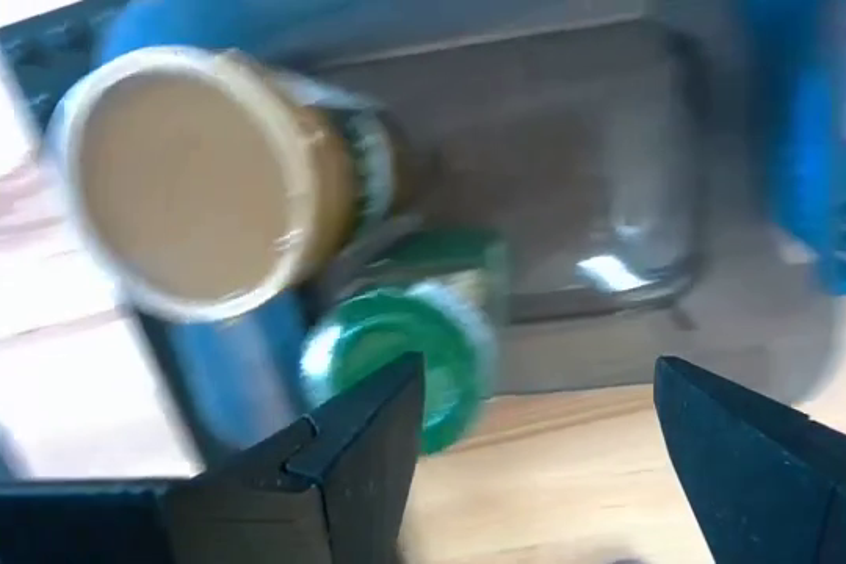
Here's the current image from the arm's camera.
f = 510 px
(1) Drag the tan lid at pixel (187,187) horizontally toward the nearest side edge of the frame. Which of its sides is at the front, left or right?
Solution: left
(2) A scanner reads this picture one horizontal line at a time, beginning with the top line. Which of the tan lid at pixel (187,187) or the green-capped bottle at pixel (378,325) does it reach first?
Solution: the tan lid
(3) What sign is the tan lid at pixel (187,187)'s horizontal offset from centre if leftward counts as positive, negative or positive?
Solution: positive
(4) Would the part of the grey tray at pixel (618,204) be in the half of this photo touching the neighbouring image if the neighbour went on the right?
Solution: yes
